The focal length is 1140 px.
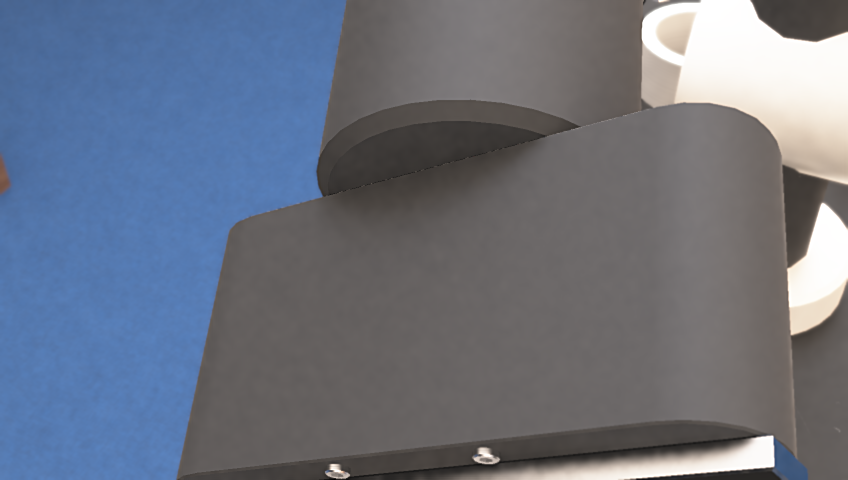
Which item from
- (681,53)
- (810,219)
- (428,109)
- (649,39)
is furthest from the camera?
(681,53)

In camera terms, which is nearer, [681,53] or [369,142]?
[369,142]

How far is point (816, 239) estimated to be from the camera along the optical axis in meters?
0.752

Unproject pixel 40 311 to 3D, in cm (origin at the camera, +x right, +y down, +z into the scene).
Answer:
(-68.2, 12.7, 203.6)

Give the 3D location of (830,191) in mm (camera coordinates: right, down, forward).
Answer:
(299, -36, 843)

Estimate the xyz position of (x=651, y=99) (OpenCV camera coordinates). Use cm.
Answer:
(18.3, -11.3, 92.1)

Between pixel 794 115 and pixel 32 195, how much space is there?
1914 millimetres

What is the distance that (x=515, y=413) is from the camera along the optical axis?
0.201 meters

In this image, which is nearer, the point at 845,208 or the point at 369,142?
the point at 369,142

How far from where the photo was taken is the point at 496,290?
216mm

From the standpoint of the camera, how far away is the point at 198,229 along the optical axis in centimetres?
219.8

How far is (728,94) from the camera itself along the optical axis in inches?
25.34

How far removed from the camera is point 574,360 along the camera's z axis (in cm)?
19.9

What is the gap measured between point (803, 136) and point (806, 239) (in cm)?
10.8

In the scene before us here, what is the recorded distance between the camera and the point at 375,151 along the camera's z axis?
239 millimetres

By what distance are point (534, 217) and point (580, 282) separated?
0.063ft

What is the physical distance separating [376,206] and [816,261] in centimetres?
55.7

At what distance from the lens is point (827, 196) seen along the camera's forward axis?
839 millimetres

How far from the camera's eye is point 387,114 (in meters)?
0.230

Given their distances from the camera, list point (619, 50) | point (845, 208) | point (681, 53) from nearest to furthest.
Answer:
point (619, 50) → point (845, 208) → point (681, 53)

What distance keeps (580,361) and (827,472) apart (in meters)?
0.514

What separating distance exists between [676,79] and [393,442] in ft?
2.385

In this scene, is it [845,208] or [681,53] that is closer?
[845,208]
